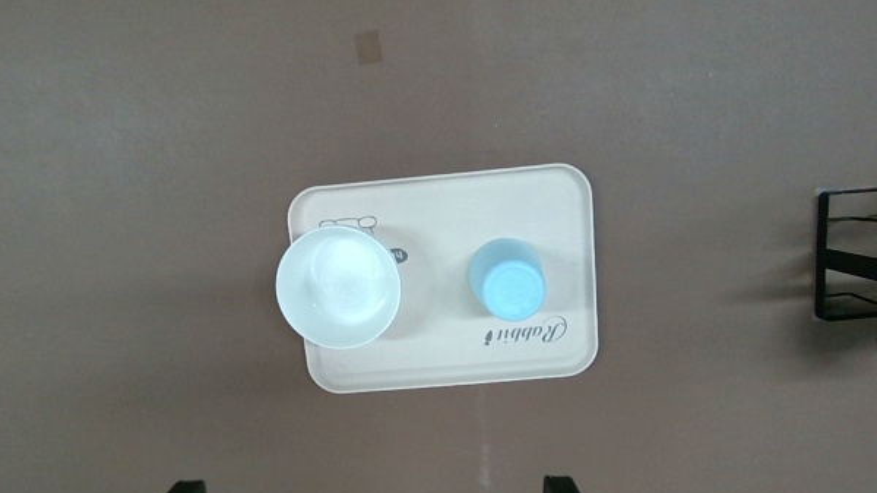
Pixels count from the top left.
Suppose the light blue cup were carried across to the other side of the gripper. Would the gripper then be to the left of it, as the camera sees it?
No
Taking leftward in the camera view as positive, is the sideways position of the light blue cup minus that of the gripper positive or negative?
Negative
